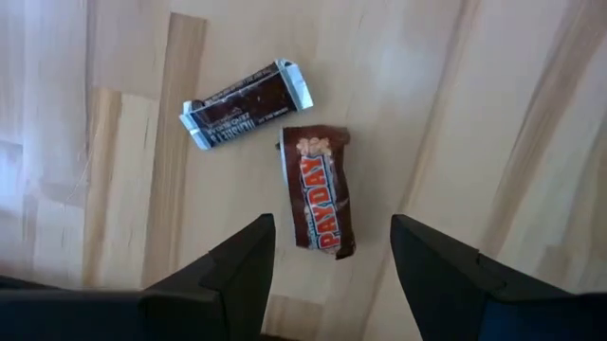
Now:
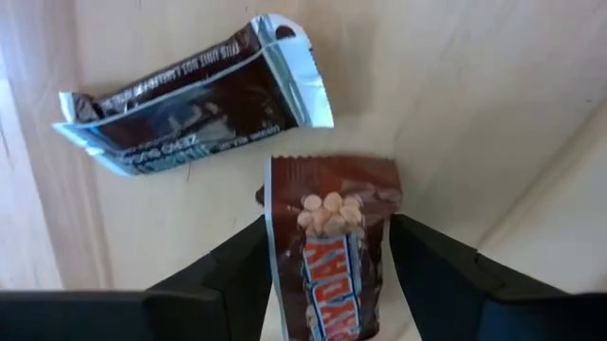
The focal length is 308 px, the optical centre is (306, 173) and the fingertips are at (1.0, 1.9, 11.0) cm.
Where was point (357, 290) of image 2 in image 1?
[333, 198]
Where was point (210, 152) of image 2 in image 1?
[254, 125]
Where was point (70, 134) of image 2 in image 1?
[185, 119]
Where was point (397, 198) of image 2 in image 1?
[348, 139]
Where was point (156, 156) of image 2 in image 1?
[228, 127]
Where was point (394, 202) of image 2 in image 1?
[346, 140]
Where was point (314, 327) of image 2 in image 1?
[309, 222]
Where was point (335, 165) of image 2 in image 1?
[315, 126]
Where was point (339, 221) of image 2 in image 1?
[318, 147]
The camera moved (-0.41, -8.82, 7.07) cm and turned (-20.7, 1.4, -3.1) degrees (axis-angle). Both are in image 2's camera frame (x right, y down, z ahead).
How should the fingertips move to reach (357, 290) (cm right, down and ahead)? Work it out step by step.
Same point in image 1: (333, 198)
Lens distortion: small
Corrected for the turn = (333, 198) rotated by (20.7, -1.4, 3.1) degrees = (328, 86)
Disparity in y = 86 - 290 = -204 px
Pixels from centre = 86 - 173 = -87 px
Depth = (focal length * move down - pixels from centre * move ahead) / disparity = (308 * (-8.82) - (-87) * 7.07) / (-204) = (-2716.56 - (-615.09)) / (-204) = -2101.47 / (-204) = 10.3 cm
Right of the camera = (x - centre x) * depth / focal length = (357 - 306) * 10.3 / 308 = 1.7 cm
Down from the camera = (y - centre y) * depth / focal length = (290 - 173) * 10.3 / 308 = 3.9 cm
From the fingertips = (right, down, depth) - fingertips = (1.7, 3.9, 10.3) - (1.0, 1.9, 11.0) = (0.7, 2.0, -0.7) cm
Between the fingers? maybe
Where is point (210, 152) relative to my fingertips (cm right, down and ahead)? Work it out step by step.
Same point in image 1: (254, 125)
Lens distortion: small
Corrected for the turn = (254, 125) rotated by (20.7, -1.4, 3.1) degrees = (245, -6)
Disparity in y = -6 - 152 = -158 px
Pixels from centre = -6 - 173 = -179 px
Depth = (focal length * move down - pixels from centre * move ahead) / disparity = (308 * (-8.82) - (-179) * 7.07) / (-158) = (-2716.56 - (-1265.53)) / (-158) = -1451.03 / (-158) = 9.2 cm
Right of the camera = (x - centre x) * depth / focal length = (210 - 306) * 9.2 / 308 = -2.9 cm
Down from the camera = (y - centre y) * depth / focal length = (152 - 173) * 9.2 / 308 = -0.6 cm
From the fingertips = (right, down, depth) - fingertips = (-2.9, -0.6, 9.2) - (1.0, 1.9, 11.0) = (-3.9, -2.5, -1.8) cm
Between the fingers? no
